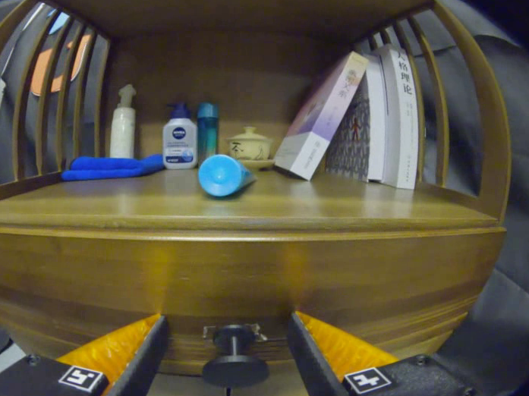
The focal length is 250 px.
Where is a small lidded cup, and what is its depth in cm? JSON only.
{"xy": [249, 145], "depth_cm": 36.5}
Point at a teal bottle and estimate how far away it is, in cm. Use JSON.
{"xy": [207, 128], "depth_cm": 40.9}
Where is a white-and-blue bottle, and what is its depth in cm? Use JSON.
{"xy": [180, 142], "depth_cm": 39.7}
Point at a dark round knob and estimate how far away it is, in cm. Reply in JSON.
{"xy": [234, 359], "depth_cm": 9.8}
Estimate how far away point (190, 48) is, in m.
0.365
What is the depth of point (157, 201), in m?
0.159
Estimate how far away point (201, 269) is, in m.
0.123
